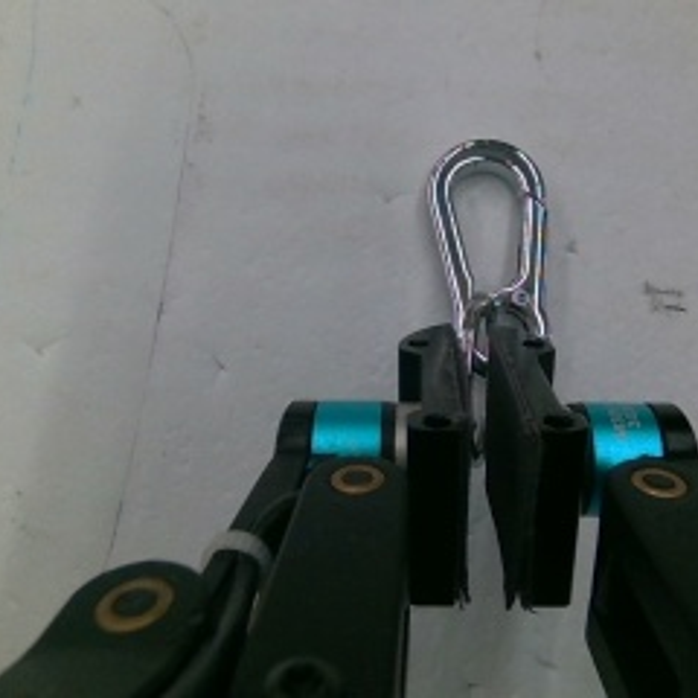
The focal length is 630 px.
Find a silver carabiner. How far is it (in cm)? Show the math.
Pixel: (481, 155)
Edge pixels: (443, 262), (545, 241)
Apparent span = √((545 − 443)² + (262 − 241)²) = 104 px
Real span ≈ 2.1 cm
Distance = focal length × real span ÷ apparent span = 630 × 2.1 ÷ 104 = 12.7 cm
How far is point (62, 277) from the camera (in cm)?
12.8
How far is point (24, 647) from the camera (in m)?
0.119
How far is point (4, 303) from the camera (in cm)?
12.7
